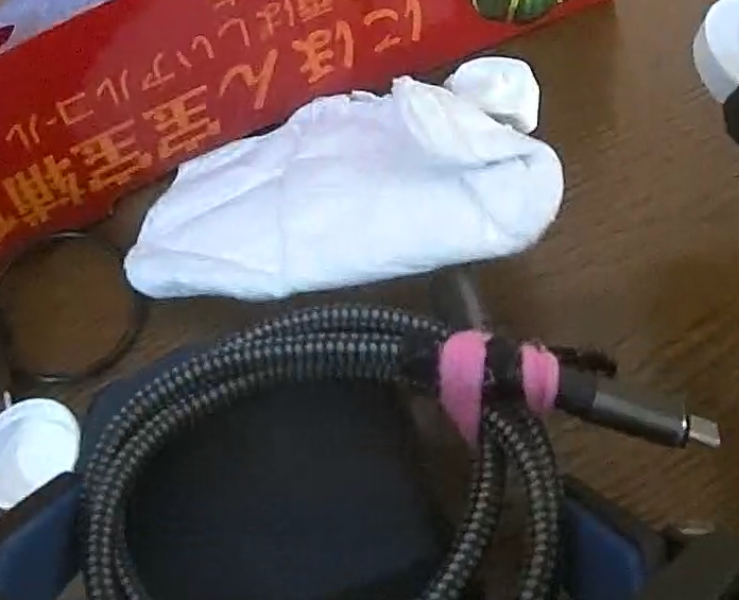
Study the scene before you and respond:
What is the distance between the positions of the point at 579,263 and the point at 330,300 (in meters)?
0.066

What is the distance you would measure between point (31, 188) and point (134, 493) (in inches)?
4.01

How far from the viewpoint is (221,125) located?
0.227 meters

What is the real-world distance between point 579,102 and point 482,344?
0.399ft

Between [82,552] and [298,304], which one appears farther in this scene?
[298,304]

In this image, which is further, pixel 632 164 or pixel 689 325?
pixel 632 164

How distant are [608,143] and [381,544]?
0.465 feet

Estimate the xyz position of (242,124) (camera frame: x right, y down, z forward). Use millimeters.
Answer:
(-38, -52, 230)

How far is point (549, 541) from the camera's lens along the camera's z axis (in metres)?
0.127

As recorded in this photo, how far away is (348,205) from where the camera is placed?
193 mm

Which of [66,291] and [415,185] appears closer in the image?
[415,185]

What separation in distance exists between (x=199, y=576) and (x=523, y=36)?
0.671 ft

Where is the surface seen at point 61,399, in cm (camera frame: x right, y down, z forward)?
(-8.1, 2.7, 19.8)

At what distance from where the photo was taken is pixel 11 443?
0.180 m

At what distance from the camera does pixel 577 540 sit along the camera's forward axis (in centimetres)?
12.9

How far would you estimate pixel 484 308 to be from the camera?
19.9 cm

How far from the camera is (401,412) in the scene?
163 mm

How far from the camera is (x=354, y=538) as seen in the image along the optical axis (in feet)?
0.481

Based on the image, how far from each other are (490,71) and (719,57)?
0.286 feet

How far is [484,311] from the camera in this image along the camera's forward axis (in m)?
0.197

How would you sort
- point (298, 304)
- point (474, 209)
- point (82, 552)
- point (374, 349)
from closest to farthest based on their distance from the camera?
point (82, 552), point (374, 349), point (474, 209), point (298, 304)

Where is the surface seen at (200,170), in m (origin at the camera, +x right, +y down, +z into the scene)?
(-0.050, -0.039, 0.230)

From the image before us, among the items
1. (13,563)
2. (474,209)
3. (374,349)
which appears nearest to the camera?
(13,563)
